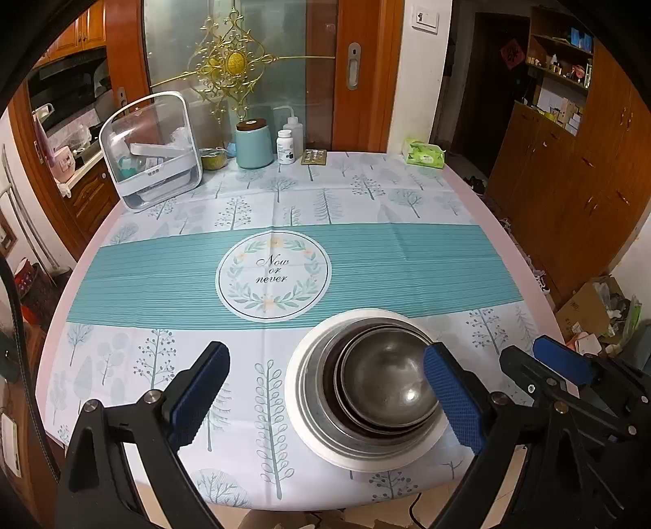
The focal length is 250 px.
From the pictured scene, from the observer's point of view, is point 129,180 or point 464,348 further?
point 129,180

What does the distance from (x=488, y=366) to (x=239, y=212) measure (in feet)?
1.907

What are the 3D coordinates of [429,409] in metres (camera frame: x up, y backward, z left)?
(-0.133, -0.207, -0.104)

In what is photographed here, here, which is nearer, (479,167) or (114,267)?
(114,267)

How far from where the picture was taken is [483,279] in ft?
1.412

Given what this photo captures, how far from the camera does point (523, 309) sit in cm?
38.3

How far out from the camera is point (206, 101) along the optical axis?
0.606 m

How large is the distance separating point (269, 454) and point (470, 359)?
32.0 cm

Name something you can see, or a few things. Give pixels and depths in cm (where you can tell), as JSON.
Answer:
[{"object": "white plate", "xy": [295, 412], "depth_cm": 27.0}, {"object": "green tissue pack", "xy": [425, 152], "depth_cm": 70.6}, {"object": "teal canister", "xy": [254, 142], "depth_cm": 60.9}, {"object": "teal band", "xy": [407, 260]}, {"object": "clear-lidded white box", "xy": [152, 152]}]

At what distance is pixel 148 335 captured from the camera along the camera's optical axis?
33.5 cm

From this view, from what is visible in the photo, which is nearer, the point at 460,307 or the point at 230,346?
the point at 230,346

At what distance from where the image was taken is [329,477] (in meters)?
0.230

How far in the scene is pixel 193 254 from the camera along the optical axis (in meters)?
0.451

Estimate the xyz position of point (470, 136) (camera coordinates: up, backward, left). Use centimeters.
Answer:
(178.6, -242.6, -187.3)

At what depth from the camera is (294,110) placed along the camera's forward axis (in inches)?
27.00

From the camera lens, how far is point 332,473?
23.4 centimetres

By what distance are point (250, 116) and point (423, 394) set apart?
2.768 feet

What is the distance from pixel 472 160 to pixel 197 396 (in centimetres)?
348.6
